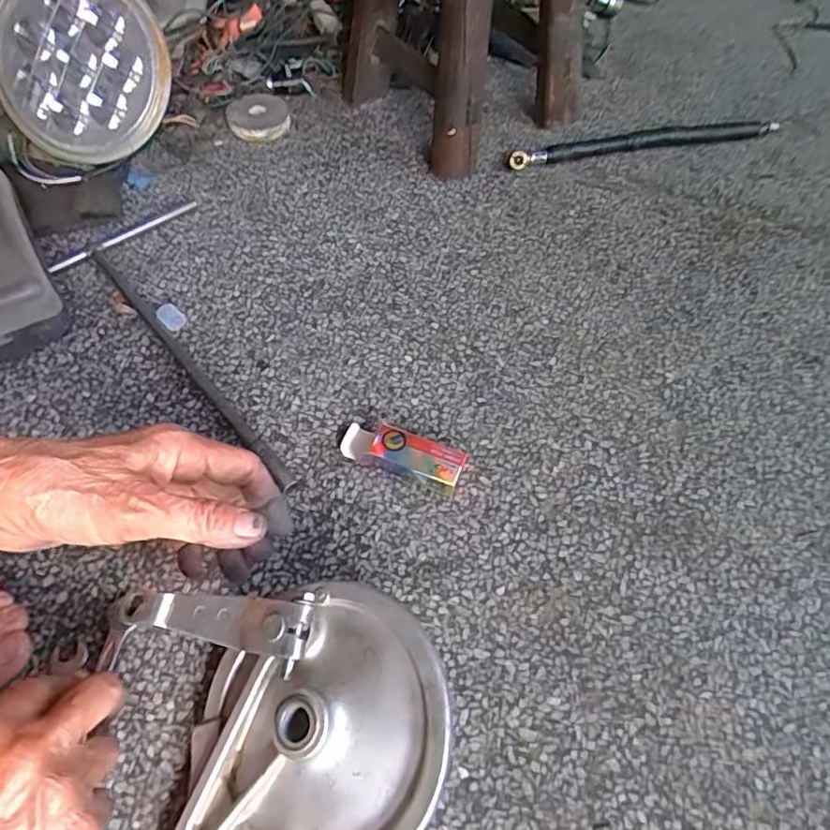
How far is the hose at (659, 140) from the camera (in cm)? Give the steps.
Edge pixels: (506, 161), (780, 123)
Physical size: about 29.8 cm
Size in the image = sqrt((780 - 506)^2 + (161 - 123)^2) = 277 px
Focal length: about 570 px
Depth = focal length * physical size / size in the image = 570 * 29.8 / 277 = 61.3 cm
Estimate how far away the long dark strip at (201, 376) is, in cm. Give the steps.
Edge pixels: (93, 252), (290, 487)
Physical size: about 23.3 cm
Size in the image = sqrt((290 - 93)^2 + (487 - 252)^2) = 307 px
Depth = focal length * physical size / size in the image = 570 * 23.3 / 307 = 43.3 cm
